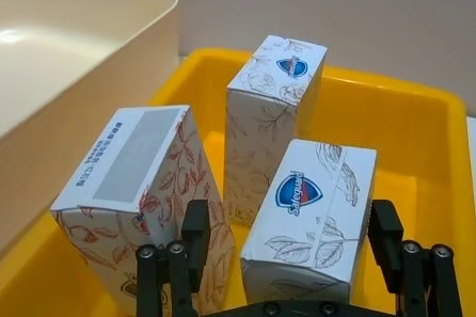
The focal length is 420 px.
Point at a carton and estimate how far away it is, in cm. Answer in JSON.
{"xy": [304, 240], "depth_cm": 13.5}
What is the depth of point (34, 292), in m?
0.17
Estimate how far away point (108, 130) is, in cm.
17.4
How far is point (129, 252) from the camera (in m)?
0.16
